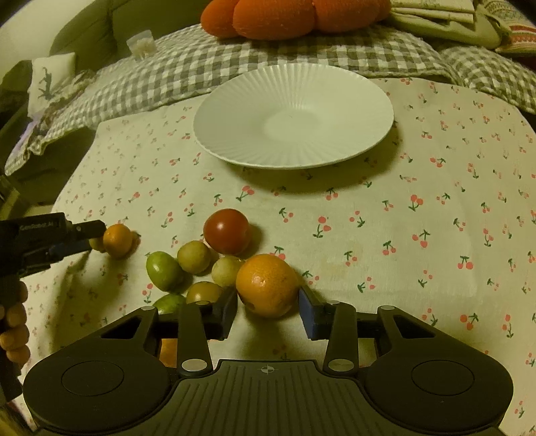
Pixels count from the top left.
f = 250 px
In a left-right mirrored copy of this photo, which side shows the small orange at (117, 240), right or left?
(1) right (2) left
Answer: 1
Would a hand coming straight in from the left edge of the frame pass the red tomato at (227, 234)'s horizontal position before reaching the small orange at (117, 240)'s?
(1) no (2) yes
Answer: 1
